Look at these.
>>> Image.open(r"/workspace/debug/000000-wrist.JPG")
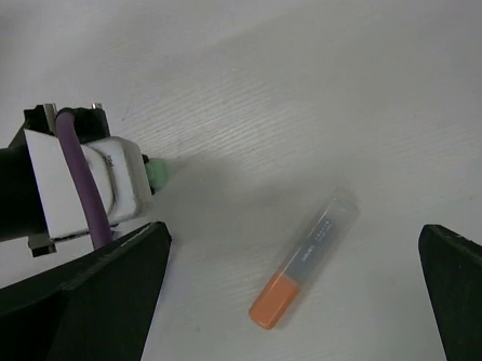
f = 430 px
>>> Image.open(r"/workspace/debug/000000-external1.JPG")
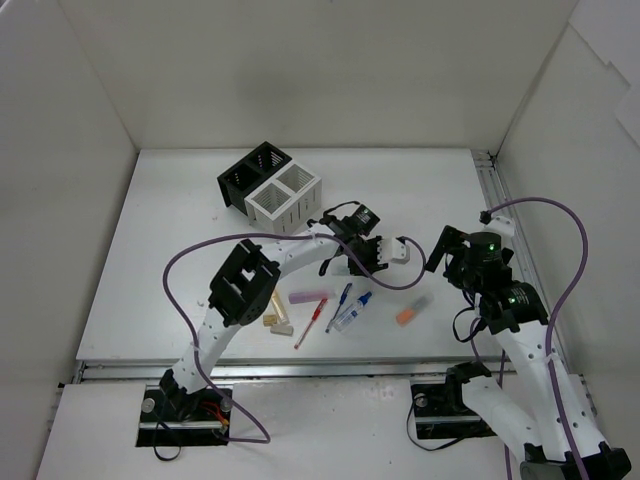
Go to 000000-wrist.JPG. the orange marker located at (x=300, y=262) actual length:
12.0 cm
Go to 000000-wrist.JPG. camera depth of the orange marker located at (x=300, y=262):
33.9 cm
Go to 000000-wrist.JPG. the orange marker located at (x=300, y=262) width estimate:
2.3 cm
